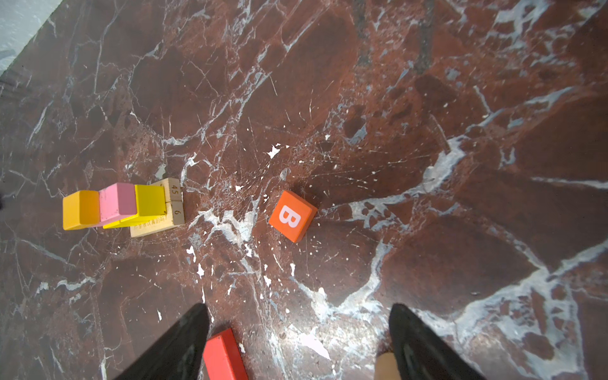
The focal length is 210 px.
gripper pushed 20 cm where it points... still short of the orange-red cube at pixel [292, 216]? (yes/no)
No.

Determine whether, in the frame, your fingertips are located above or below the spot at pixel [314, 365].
Above.

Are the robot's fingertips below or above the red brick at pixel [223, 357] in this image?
Above.

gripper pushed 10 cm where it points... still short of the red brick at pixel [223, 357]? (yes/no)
No.

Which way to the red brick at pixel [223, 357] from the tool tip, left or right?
left

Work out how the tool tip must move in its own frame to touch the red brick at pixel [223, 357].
6.4 cm left, then 12.5 cm down, then 4.9 cm forward.

